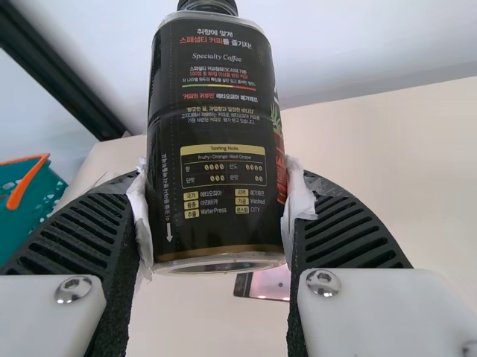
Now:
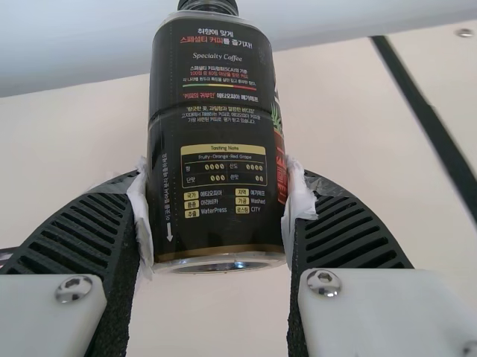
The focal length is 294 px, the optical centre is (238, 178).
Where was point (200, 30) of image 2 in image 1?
moved
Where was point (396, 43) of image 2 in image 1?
out of view
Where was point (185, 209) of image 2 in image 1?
moved
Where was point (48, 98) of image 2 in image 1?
[291, 112]
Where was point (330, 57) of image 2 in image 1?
out of view
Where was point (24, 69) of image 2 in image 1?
hidden
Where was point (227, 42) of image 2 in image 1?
moved
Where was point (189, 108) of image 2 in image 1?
moved
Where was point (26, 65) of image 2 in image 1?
hidden
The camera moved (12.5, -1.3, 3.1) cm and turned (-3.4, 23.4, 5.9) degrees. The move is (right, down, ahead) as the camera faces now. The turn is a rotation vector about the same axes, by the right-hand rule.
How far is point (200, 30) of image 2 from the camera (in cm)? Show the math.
Same point in image 1: it moved, so can't triangulate
Depth by eye ≈ 11.0 cm
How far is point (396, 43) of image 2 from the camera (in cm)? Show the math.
Same point in image 1: out of view, so can't triangulate
Depth by eye ≈ 31.8 cm
